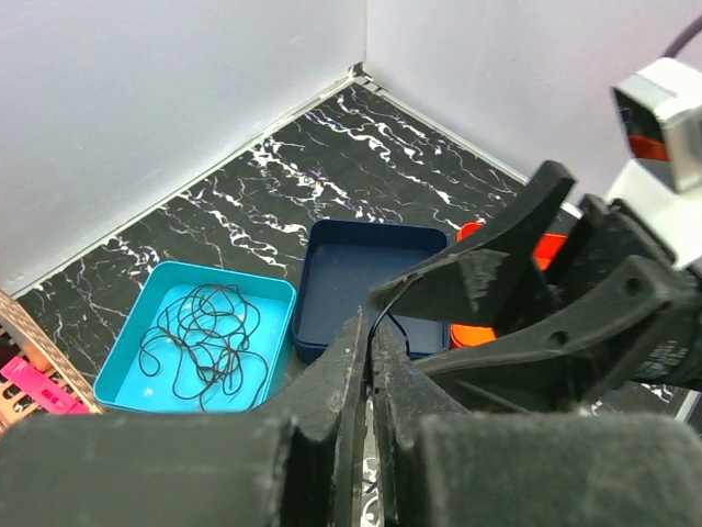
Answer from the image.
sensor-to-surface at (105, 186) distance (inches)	26
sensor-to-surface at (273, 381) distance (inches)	21
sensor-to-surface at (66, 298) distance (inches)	25
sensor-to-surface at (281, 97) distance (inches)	32
